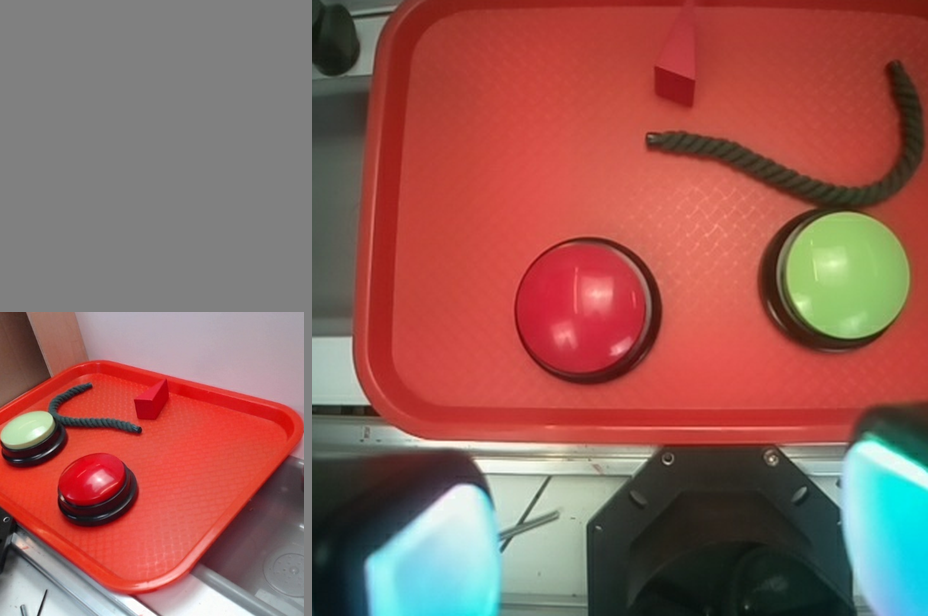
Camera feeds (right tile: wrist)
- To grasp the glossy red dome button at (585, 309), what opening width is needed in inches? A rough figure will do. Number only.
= 3
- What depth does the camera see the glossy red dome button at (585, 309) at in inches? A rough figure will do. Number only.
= 10
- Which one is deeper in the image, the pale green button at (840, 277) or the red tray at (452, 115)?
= red tray
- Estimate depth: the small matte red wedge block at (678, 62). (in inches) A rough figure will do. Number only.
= 11
